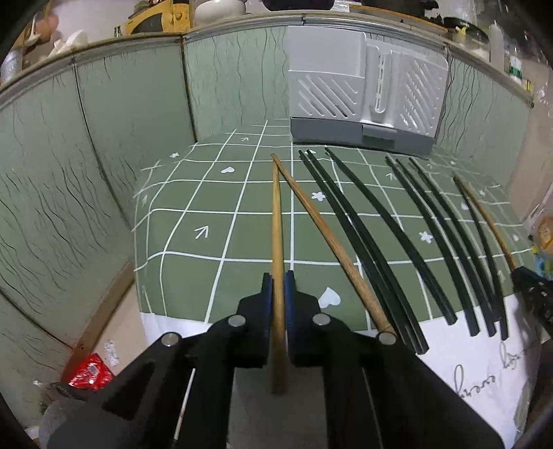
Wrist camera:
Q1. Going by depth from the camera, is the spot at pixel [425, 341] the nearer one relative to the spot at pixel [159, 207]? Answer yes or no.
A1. Yes.

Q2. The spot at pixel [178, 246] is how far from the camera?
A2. 6.0 inches.

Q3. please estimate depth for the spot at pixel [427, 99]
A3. 8.2 inches.

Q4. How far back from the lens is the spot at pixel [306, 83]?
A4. 9.2 inches.

